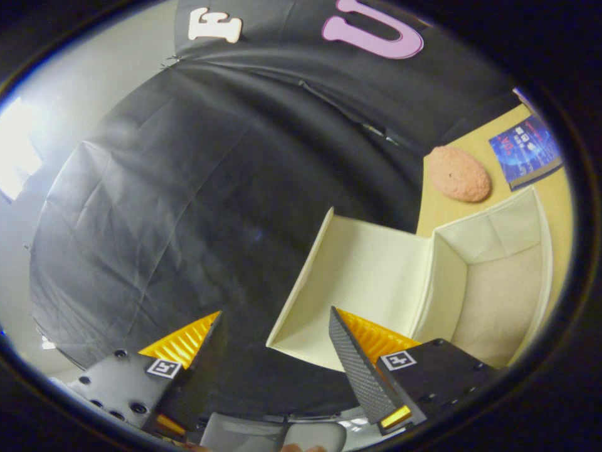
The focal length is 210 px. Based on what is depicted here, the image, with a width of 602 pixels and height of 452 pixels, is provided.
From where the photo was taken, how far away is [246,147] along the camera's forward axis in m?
0.563

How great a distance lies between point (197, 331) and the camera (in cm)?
9.1

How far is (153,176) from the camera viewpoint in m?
0.464

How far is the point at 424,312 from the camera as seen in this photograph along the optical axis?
8.61 inches

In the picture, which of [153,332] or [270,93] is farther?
[270,93]

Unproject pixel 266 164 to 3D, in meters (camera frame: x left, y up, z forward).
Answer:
(0.098, 0.206, 0.572)

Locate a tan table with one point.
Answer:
[558, 207]

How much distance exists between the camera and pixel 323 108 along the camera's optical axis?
2.171 feet

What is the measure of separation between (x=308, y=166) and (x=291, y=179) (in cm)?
7.8

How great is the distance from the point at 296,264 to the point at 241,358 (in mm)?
360

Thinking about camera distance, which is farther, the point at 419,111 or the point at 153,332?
the point at 419,111

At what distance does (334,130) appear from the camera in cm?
67.4

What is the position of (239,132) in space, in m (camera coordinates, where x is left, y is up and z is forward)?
(0.184, 0.338, 0.564)

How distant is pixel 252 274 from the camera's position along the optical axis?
0.506m

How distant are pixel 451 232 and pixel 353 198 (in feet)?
1.377

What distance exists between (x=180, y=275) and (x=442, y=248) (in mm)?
569

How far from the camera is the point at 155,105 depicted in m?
0.487
